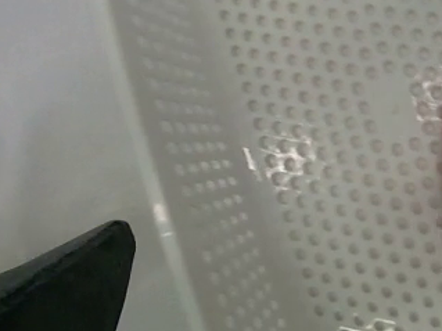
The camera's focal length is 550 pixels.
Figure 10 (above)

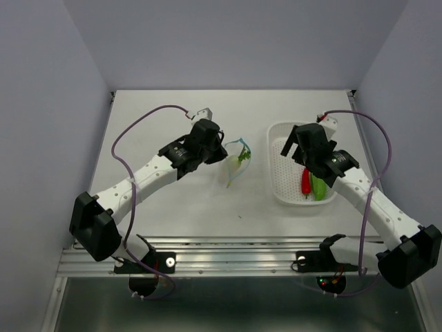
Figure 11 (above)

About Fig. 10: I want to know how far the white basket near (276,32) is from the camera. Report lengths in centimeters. approximately 32.9 centimetres
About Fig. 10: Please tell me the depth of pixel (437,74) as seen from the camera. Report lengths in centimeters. approximately 29.7 centimetres
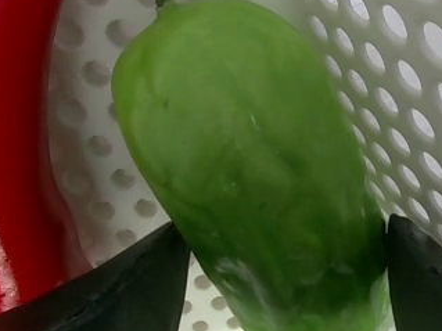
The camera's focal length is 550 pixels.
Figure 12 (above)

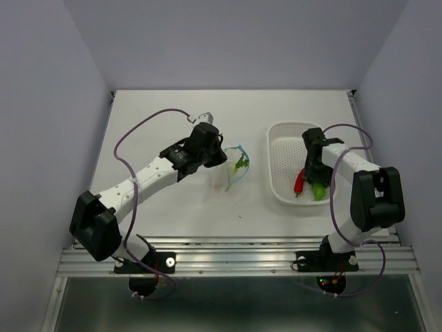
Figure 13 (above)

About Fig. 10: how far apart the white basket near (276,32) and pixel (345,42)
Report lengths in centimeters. approximately 4.3 centimetres
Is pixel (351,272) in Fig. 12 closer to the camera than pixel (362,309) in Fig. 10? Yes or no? yes
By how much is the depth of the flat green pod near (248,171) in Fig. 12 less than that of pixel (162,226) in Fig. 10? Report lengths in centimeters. 15.7 centimetres
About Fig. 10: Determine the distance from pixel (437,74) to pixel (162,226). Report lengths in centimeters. approximately 17.2 centimetres
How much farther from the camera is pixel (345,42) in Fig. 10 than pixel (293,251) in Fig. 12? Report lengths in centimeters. 19.5 centimetres
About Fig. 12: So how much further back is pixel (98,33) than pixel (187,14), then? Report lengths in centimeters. approximately 2.7 centimetres
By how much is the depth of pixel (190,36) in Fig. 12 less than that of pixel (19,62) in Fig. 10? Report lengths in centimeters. 29.0 centimetres
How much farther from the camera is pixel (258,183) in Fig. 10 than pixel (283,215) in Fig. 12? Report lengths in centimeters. 22.0 centimetres
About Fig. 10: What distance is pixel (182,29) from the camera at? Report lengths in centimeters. approximately 32.7 centimetres
